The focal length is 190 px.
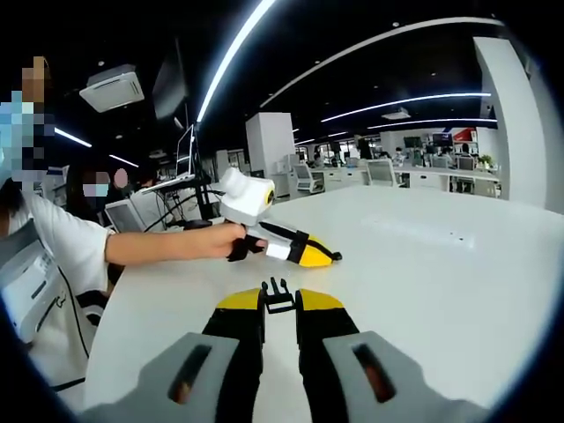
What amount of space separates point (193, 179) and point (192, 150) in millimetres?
141

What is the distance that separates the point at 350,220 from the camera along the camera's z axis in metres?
0.474

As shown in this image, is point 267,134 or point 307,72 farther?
point 267,134

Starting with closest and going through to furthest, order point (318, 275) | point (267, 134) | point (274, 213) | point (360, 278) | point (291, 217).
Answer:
1. point (360, 278)
2. point (318, 275)
3. point (291, 217)
4. point (274, 213)
5. point (267, 134)

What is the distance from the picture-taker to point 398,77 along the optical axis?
2674mm

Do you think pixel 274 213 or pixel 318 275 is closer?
pixel 318 275

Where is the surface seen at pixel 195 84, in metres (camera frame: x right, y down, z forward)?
(-1.648, -2.437, 2.661)

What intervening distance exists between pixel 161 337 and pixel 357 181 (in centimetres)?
281.7

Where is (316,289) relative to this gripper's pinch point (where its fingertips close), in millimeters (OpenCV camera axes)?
(35, 46, 98)

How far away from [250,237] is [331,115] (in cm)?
581.5

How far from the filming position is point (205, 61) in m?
2.074

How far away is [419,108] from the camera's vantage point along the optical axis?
12.431 ft

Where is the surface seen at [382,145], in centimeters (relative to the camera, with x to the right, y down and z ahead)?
(309.7, -201.0, 483.5)

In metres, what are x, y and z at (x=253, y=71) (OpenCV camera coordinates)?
(-0.542, -2.700, 2.825)

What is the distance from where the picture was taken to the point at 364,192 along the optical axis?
84.2 centimetres

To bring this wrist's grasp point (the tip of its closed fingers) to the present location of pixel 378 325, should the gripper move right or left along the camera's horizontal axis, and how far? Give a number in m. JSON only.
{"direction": "right", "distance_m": 0.087}

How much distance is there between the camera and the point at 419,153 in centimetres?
368.8

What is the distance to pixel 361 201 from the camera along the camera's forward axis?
67.2 cm

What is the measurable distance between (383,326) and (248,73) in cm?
397.8

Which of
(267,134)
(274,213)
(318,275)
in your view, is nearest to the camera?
(318,275)

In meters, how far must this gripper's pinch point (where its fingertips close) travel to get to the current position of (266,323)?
0.087

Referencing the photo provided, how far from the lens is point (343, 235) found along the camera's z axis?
1.273ft

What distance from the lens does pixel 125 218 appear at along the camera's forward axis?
110.1 cm

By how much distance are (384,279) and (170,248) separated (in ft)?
1.107

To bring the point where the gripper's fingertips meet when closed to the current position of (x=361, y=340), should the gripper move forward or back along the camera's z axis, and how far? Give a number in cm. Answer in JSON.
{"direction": "back", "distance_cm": 6.9}

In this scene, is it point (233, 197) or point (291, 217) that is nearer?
point (233, 197)

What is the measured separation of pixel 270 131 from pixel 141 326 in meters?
5.370
